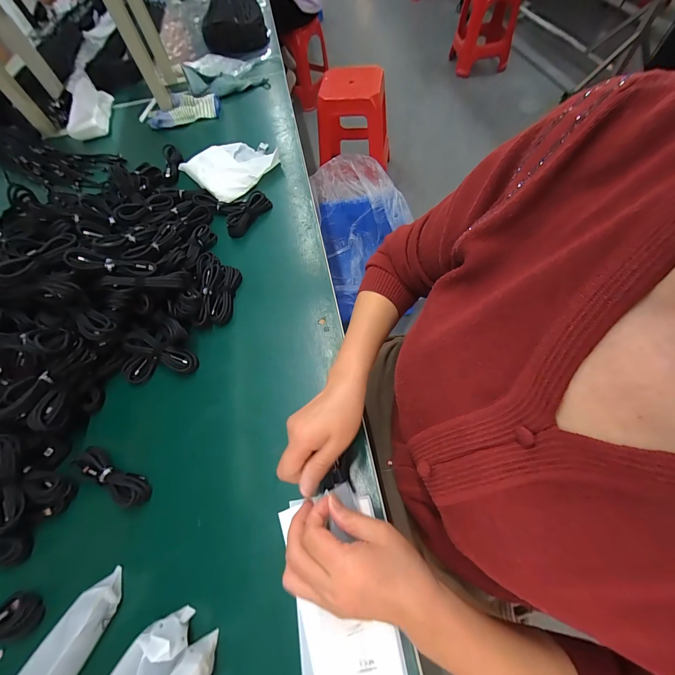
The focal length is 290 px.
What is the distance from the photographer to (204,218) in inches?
22.97

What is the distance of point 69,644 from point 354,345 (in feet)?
1.330

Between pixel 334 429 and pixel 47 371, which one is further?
pixel 47 371

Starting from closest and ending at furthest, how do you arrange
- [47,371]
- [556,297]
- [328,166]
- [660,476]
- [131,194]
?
1. [660,476]
2. [556,297]
3. [47,371]
4. [131,194]
5. [328,166]

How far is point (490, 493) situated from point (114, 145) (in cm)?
112.5

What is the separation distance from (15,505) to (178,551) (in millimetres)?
199

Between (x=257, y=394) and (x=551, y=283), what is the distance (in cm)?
37.0

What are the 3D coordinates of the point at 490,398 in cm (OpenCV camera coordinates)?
(10.9, 4.4, 20.9)

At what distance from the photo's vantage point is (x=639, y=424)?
145 millimetres

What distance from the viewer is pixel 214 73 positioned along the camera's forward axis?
32.86 inches

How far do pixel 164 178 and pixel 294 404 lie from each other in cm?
61.0

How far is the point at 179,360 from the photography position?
1.432 feet

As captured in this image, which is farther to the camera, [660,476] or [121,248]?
[121,248]

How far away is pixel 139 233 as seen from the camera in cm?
49.2

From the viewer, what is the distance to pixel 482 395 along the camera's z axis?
0.702 feet

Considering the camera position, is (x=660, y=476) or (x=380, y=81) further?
(x=380, y=81)

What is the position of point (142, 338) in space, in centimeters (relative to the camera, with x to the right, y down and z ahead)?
(-29.4, 0.1, 44.2)

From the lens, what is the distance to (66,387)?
393 mm

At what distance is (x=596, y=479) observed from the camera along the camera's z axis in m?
0.156

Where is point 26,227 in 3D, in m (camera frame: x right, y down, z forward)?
(-0.510, -0.181, 0.480)

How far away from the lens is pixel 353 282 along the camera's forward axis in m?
1.423

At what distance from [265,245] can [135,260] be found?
0.211 meters

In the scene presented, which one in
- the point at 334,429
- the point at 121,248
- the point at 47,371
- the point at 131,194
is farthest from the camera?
the point at 131,194
